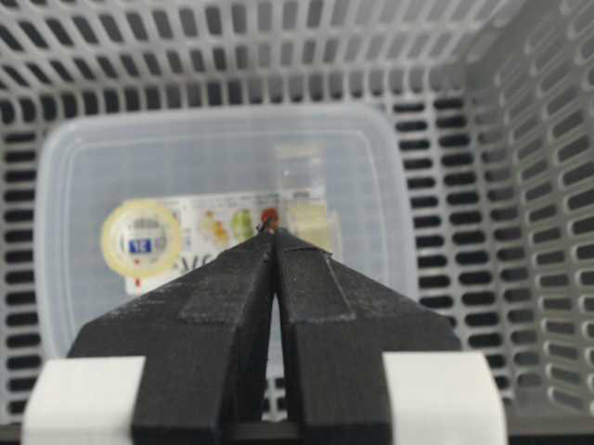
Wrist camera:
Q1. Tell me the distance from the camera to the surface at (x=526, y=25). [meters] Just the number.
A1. 0.372

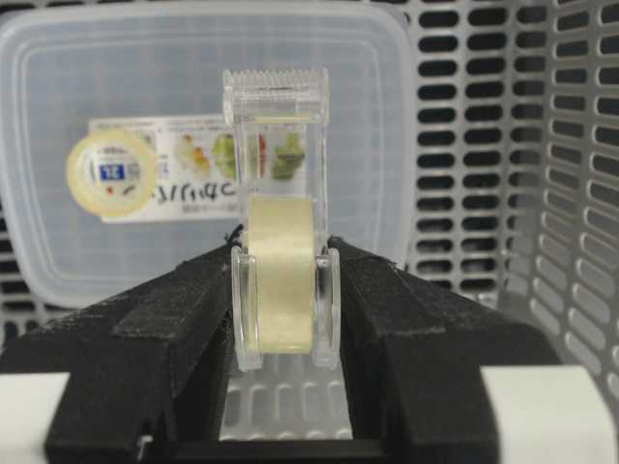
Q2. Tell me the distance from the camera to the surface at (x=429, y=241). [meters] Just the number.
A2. 0.415

